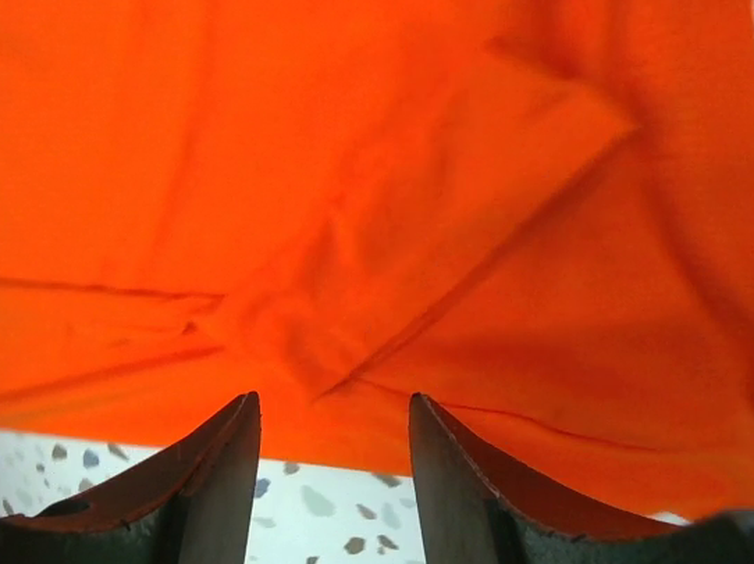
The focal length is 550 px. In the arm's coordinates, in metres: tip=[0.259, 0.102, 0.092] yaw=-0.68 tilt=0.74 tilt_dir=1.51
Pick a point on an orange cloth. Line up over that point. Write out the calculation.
Orange cloth: at (162, 207)
Going straight down, the gripper lands at: (426, 338)
Error right in the image: about -0.134 m
Error up in the image: about 0.046 m
Image right, in the arm's axes = (cos(yaw), sin(yaw)) = (cos(-0.68), sin(-0.68)) = (0.778, -0.629)
Image up, in the arm's axes = (-sin(yaw), cos(yaw)) = (0.629, 0.778)
Move = error right * image right + error up * image up = -0.134 * (0.778, -0.629) + 0.046 * (0.629, 0.778) = (-0.075, 0.120) m
New position = tip + move = (0.259, 0.102) + (-0.075, 0.120) = (0.184, 0.222) m
Length of the move = sqrt((-0.075)^2 + 0.120^2) = 0.142 m
Lined up before the move (within 0.02 m)? 0.142 >= 0.02, so no
